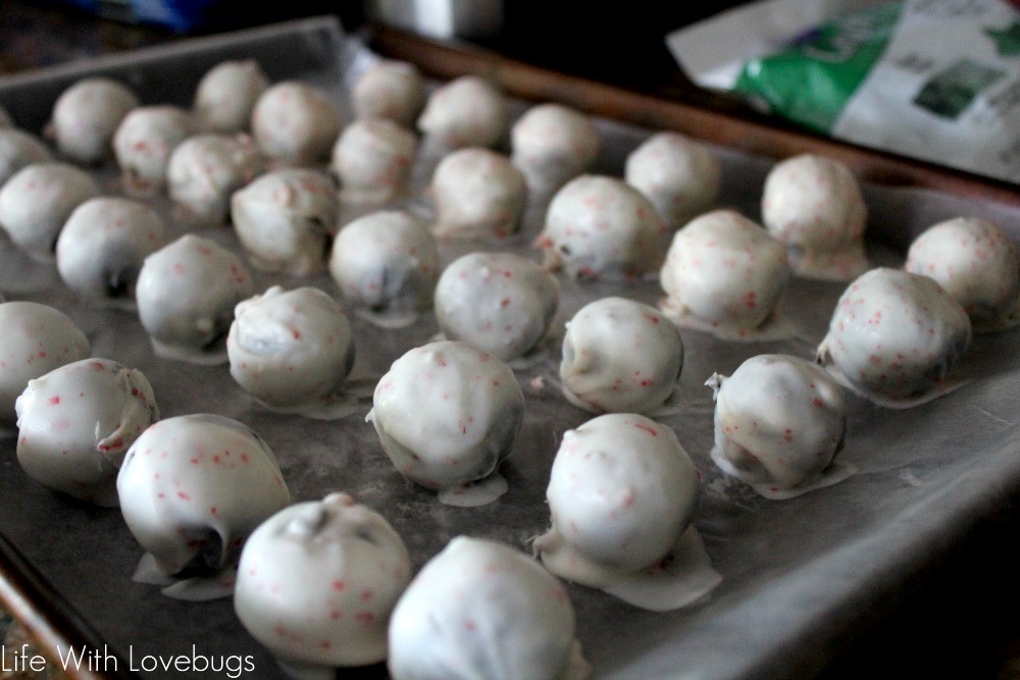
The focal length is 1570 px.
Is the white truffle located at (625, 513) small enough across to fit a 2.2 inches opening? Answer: yes
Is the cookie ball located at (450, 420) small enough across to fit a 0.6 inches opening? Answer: no
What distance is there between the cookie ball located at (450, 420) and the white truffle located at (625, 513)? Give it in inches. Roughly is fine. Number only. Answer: 2
